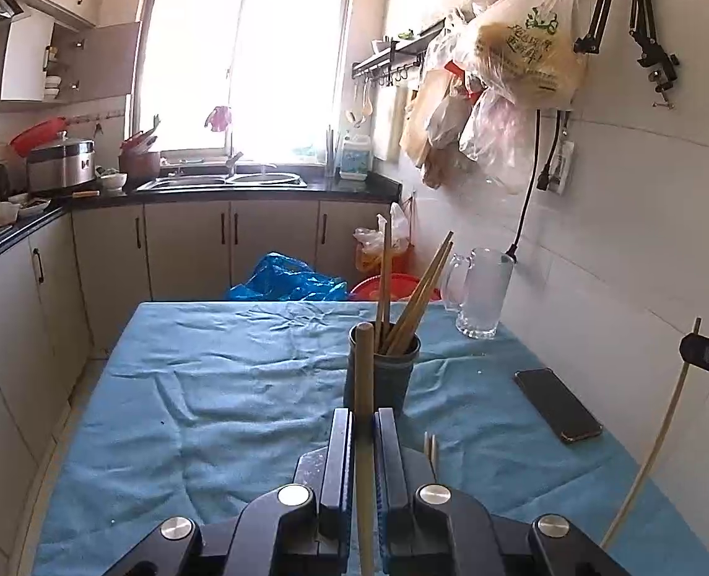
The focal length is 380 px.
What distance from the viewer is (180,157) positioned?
1.877 m

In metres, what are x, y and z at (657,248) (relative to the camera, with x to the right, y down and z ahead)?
(0.504, -0.080, 0.486)

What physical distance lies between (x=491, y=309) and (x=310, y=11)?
1.986 m

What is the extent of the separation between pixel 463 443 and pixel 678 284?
1.434ft

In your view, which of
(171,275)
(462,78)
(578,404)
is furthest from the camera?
(171,275)

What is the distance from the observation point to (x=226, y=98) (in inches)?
71.66

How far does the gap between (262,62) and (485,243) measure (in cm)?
161.8

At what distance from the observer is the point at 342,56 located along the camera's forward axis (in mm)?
1808

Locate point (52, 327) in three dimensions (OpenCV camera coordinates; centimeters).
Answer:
(-116.1, 11.9, 111.7)

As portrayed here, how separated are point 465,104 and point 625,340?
781 mm

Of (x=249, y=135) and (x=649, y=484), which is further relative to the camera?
(x=249, y=135)

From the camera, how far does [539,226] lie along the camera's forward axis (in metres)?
0.788

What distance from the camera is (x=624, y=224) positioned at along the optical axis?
557 millimetres

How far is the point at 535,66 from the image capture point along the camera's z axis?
573mm

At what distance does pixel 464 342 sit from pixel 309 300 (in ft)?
1.281

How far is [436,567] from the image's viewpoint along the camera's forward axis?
2.30 inches

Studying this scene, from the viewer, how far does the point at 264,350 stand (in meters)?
0.554

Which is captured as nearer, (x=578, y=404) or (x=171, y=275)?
(x=578, y=404)

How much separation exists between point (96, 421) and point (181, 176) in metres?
1.650

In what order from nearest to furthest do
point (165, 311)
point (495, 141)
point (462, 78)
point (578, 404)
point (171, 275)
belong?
point (578, 404) → point (165, 311) → point (495, 141) → point (462, 78) → point (171, 275)

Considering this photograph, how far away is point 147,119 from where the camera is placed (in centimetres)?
174.4

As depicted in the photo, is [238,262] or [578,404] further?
[238,262]

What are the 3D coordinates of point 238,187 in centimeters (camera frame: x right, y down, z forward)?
(-47.4, -41.9, 148.2)
